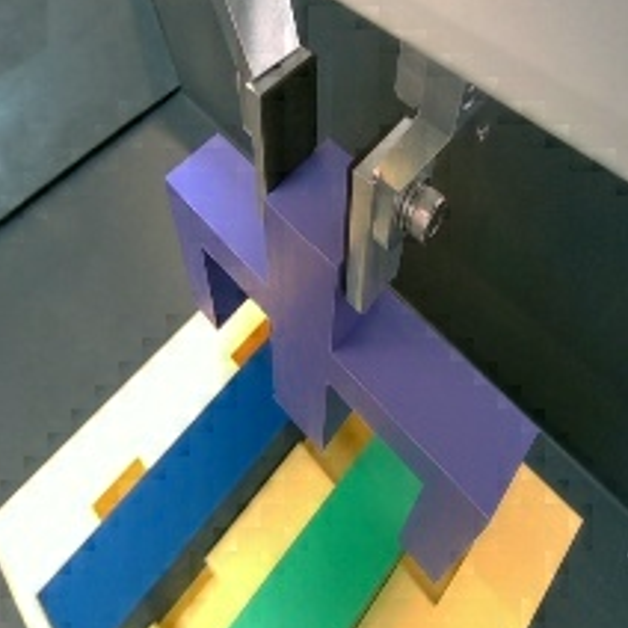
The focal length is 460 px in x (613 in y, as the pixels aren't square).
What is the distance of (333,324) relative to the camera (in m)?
0.154

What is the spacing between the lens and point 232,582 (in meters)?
0.230

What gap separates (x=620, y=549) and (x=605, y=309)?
0.388 ft

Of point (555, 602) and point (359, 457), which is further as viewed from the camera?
point (555, 602)

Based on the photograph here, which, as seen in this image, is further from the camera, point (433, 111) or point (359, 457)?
point (359, 457)

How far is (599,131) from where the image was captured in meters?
0.065

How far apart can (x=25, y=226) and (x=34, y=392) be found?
0.142 m

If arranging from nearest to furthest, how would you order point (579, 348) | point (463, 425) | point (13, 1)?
1. point (463, 425)
2. point (579, 348)
3. point (13, 1)

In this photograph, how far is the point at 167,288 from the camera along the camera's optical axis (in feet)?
1.264

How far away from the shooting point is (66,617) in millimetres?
200

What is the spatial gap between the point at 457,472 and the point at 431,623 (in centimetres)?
10.8

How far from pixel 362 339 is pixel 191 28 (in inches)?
14.65

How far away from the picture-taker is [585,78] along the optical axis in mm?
63

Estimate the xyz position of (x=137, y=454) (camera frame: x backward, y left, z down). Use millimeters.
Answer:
(-263, 103, 62)

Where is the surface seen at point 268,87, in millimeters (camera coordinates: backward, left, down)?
(-130, 13, -47)

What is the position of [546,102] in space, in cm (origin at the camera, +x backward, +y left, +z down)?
(-6.8, -3.4, -2.3)

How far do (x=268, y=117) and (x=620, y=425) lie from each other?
10.37 inches

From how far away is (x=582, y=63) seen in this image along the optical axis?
0.062 metres

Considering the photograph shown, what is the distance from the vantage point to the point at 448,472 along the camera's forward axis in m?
0.145

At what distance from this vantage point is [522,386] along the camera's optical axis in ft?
1.060

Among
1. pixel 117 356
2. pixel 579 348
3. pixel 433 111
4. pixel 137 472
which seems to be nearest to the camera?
pixel 433 111

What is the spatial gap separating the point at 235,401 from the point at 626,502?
0.253 m

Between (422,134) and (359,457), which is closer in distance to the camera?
(422,134)
